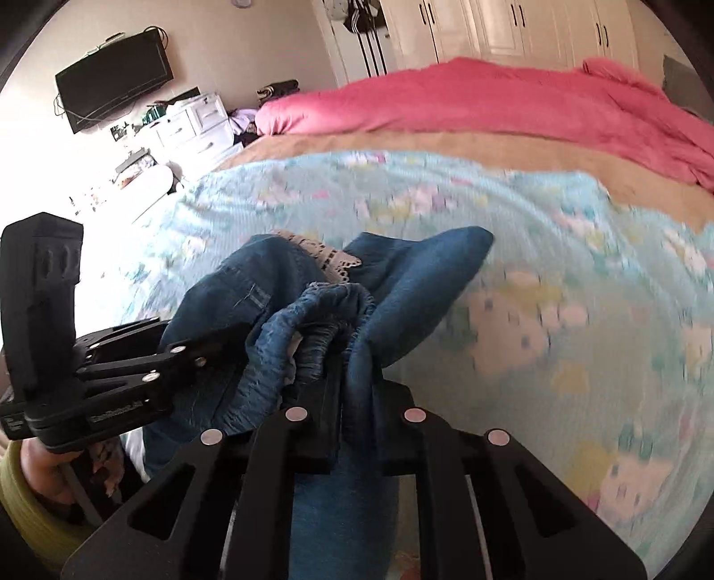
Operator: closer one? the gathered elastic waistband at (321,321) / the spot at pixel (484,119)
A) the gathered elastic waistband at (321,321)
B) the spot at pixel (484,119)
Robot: A)
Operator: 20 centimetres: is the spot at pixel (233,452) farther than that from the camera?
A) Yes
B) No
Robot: B)
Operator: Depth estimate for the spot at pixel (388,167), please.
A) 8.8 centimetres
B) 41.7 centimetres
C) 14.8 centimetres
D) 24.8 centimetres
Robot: B)
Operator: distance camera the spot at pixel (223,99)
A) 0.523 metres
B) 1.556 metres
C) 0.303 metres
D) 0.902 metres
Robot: B)
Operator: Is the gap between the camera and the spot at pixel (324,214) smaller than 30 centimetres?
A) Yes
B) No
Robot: B)
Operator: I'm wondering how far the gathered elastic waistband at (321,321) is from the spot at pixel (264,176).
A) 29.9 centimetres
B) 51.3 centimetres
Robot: B)
